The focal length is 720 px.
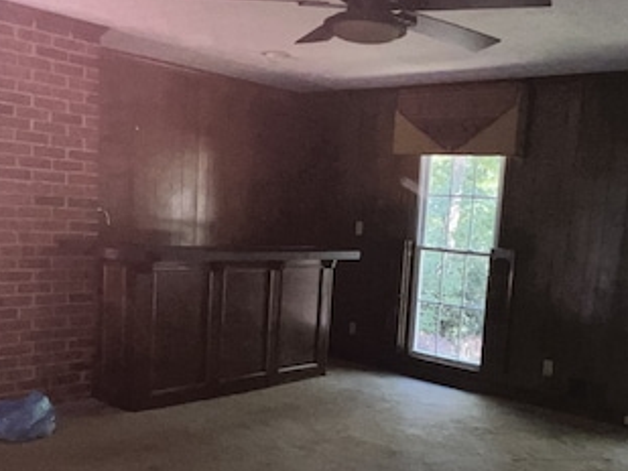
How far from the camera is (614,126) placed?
5.00 m

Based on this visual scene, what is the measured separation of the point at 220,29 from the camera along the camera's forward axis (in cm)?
471

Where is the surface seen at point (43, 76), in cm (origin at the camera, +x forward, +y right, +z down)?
(473, -162, -94)

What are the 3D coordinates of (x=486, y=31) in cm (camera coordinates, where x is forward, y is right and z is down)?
(417, 98, -113)

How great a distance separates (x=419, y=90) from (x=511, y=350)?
2268mm

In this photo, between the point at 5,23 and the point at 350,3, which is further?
the point at 5,23

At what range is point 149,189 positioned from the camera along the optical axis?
5.73 meters

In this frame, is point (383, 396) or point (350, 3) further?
point (383, 396)

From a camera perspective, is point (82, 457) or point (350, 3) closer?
point (350, 3)

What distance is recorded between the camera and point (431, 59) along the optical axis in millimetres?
5139

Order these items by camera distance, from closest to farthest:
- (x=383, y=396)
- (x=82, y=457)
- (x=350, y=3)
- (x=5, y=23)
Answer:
(x=350, y=3)
(x=82, y=457)
(x=5, y=23)
(x=383, y=396)

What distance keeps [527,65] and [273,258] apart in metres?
2.25

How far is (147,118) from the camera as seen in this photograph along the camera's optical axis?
570 cm

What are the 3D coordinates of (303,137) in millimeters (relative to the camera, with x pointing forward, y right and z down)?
(6916, -75, -889)

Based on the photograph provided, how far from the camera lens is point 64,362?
4.87 meters

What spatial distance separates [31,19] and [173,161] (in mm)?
1544

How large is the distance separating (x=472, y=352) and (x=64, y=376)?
121 inches

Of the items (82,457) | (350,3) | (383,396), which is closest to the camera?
(350,3)

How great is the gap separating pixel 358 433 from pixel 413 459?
537 mm

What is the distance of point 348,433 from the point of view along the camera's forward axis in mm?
4406

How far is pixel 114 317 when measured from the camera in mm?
4839

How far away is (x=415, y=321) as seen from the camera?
6199 millimetres

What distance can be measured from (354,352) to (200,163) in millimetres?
2161
